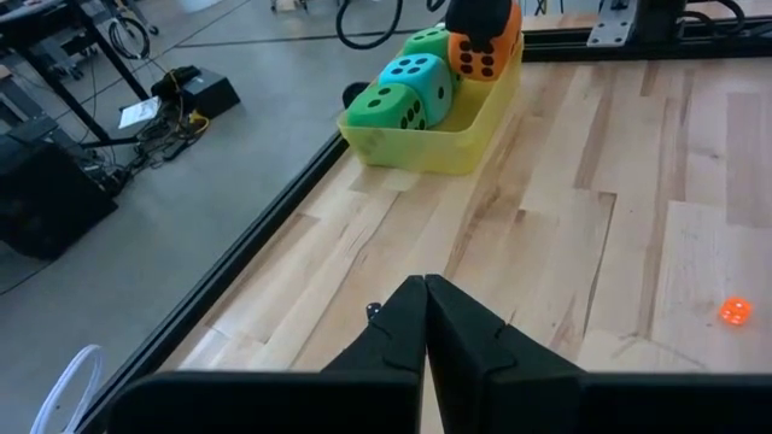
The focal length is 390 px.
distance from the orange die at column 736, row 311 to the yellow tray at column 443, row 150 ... 11.7 in.
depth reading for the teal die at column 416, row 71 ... 20.6 in.
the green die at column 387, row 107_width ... 3.6 in.
